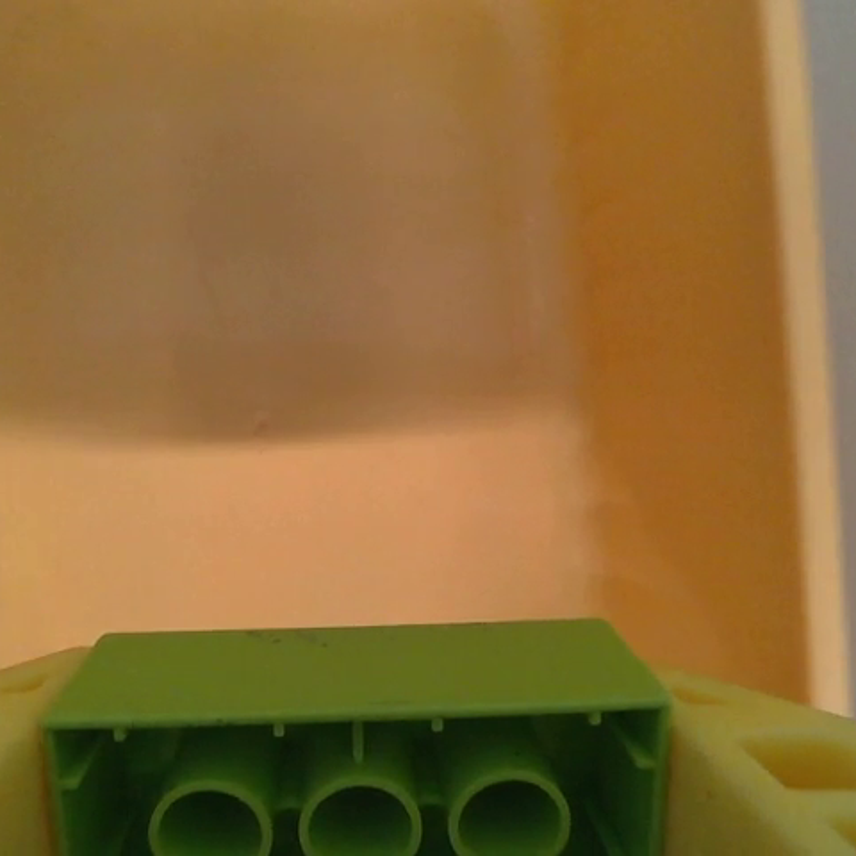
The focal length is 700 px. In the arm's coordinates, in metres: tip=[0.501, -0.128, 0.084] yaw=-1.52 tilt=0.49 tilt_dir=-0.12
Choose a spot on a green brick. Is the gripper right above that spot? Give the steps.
Green brick: pixel (453, 739)
Going straight down, the gripper lands at: (363, 690)
Gap right in the picture ≈ 0.008 m
Gap up in the picture ≈ 0.002 m
Picture right, in the arm's axes = (cos(yaw), sin(yaw)) = (cos(-1.52), sin(-1.52)) = (0.051, -0.999)
Picture up, in the arm's axes = (-sin(yaw), cos(yaw)) = (0.999, 0.051)
Move = gap right × picture right + gap up × picture up = 0.008 × (0.051, -0.999) + 0.002 × (0.999, 0.051) = (0.002, -0.008) m
Goal = tip + move = (0.501, -0.128) + (0.002, -0.008) = (0.503, -0.136) m
Distance to move = √(0.002² + (-0.008)²) = 0.008 m
Lined up (within 0.02 m)? 0.008 < 0.02, so yes
